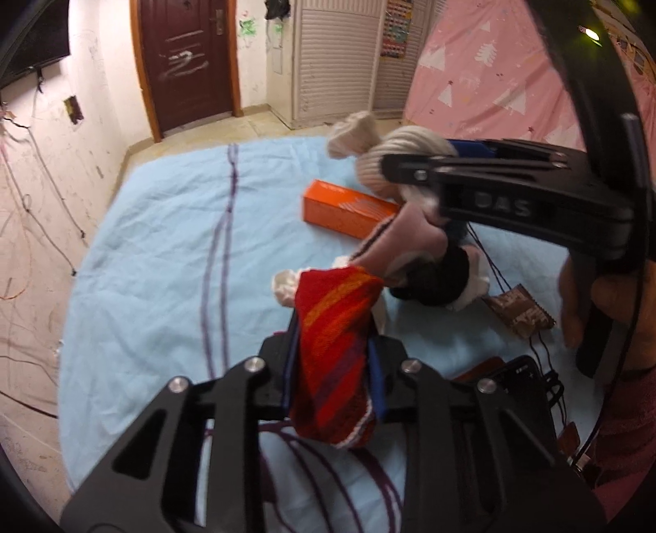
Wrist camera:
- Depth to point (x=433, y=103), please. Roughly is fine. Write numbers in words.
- One hundred thirty-four centimetres
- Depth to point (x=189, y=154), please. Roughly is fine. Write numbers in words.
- Twenty-four centimetres
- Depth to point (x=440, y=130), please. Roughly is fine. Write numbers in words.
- One hundred forty centimetres
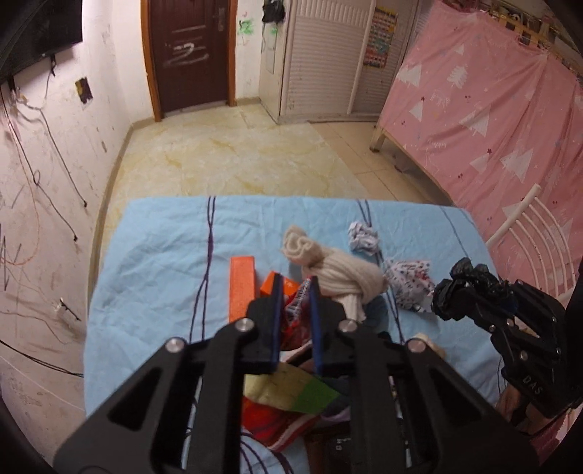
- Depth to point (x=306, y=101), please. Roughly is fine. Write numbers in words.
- One hundred eighty-one centimetres
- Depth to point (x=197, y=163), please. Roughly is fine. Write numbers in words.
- One hundred forty-seven centimetres
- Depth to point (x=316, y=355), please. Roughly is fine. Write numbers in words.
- Seven centimetres
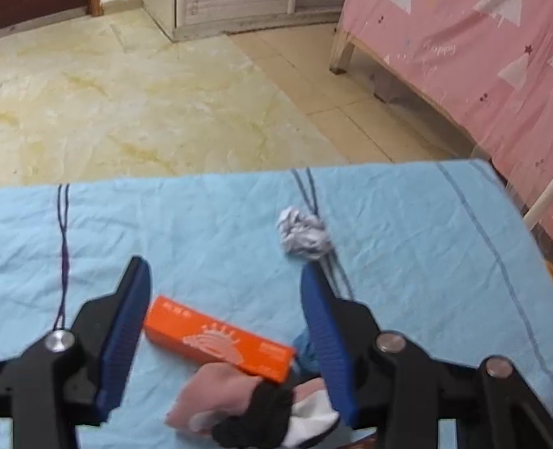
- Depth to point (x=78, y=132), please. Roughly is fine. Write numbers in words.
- One hundred thirty-four centimetres
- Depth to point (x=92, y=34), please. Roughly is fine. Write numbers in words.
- One hundred eighty centimetres
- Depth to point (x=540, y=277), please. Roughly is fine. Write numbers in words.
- Thirty-two centimetres
